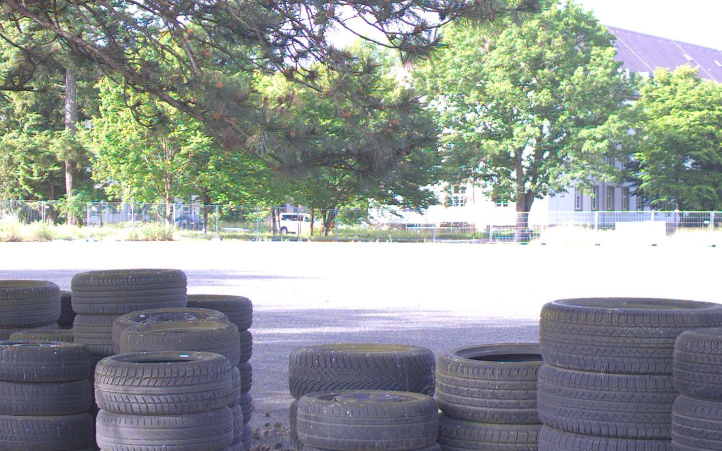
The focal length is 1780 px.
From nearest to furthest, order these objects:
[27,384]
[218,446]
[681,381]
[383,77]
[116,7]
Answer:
1. [681,381]
2. [218,446]
3. [27,384]
4. [383,77]
5. [116,7]

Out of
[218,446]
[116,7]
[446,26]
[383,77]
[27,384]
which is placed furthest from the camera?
[116,7]

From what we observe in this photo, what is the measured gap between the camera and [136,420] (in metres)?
7.89

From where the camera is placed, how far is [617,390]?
652 cm

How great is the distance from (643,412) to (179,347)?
282 cm

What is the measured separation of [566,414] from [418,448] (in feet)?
2.07

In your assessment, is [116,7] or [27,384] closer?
[27,384]

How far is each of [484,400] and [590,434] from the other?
0.72m

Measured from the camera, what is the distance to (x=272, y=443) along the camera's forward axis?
1130 centimetres

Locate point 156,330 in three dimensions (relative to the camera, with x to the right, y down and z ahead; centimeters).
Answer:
(-109, 56, 951)

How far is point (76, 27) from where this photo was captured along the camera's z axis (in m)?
11.2

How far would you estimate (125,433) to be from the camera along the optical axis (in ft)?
26.0

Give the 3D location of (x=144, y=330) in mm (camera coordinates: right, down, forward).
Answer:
(-1137, 547, 9359)

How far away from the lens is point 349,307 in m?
26.5

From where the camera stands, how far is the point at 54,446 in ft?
30.5

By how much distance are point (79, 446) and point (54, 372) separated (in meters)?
0.42

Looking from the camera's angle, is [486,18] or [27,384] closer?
[27,384]

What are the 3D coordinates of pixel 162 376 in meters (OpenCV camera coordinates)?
(-0.88, 0.66, 7.89)

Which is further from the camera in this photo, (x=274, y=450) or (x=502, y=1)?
(x=274, y=450)

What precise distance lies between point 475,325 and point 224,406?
48.5 feet

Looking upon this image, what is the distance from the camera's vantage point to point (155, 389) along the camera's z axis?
783 cm

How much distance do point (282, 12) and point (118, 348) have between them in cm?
205

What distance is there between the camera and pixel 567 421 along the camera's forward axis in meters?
6.64
